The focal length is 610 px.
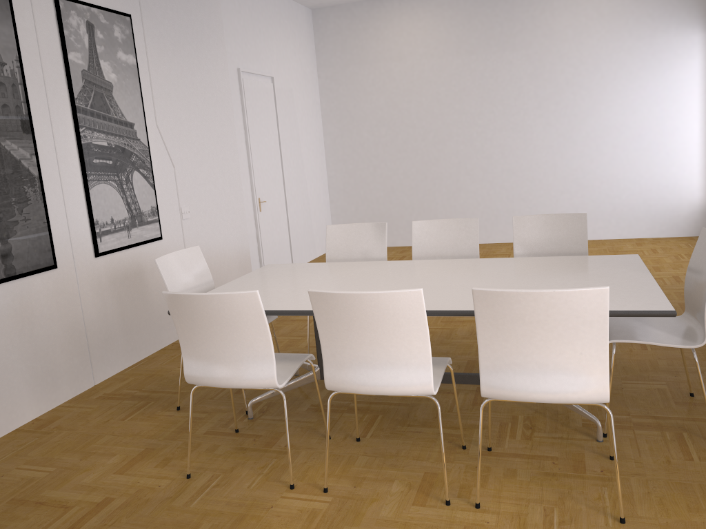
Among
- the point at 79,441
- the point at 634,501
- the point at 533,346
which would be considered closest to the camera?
the point at 533,346

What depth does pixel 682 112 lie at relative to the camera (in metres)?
7.58

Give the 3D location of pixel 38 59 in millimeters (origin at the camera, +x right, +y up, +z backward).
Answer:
(-2009, 1230, -3911)

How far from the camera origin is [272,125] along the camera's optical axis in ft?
24.4

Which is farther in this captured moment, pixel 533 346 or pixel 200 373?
pixel 200 373

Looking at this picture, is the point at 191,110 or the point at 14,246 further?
the point at 191,110

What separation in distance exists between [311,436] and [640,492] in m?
1.57

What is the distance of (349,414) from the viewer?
346 centimetres

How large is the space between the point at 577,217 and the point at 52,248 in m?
3.44

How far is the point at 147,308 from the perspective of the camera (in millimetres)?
4862

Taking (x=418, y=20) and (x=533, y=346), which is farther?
(x=418, y=20)

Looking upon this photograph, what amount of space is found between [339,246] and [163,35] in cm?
241

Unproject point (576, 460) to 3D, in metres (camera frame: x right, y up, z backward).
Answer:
(1.01, -0.95, -2.77)

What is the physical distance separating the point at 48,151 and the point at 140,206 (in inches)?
36.9

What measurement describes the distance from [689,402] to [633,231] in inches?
207

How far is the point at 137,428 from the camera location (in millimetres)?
3514

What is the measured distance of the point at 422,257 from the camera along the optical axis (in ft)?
14.3

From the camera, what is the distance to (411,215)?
8.90m

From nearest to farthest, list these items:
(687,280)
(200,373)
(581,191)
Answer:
(200,373) < (687,280) < (581,191)

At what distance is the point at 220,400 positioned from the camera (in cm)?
382

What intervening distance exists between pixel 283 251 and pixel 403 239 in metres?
2.15

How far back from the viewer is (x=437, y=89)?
333 inches

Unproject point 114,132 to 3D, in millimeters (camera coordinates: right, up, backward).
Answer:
(-1770, 883, -4528)
